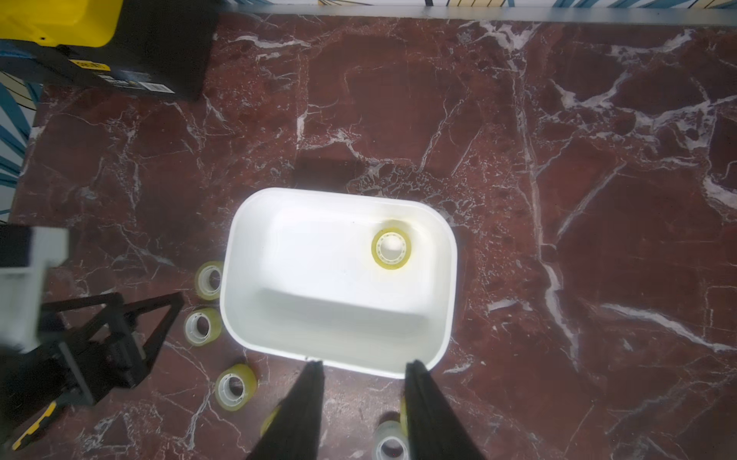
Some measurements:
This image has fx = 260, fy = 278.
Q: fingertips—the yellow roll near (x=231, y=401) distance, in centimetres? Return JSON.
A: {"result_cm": 32.0}
